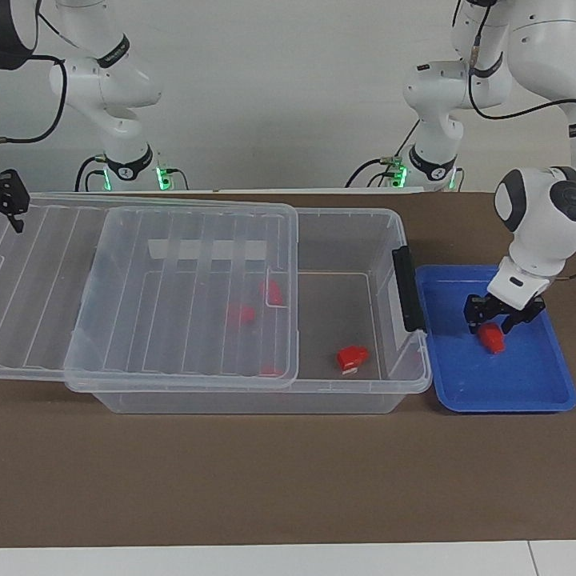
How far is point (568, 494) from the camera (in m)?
0.83
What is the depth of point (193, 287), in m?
0.86
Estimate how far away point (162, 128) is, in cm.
181.4
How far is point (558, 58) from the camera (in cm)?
74.3
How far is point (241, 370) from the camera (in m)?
0.77
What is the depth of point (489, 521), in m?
0.81
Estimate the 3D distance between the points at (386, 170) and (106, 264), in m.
0.89
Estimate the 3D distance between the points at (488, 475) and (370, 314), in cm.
37.1
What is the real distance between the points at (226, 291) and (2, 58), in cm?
45.8
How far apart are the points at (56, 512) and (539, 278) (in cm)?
87.1
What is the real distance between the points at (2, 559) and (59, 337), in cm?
35.3
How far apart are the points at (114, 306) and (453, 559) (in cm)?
68.5
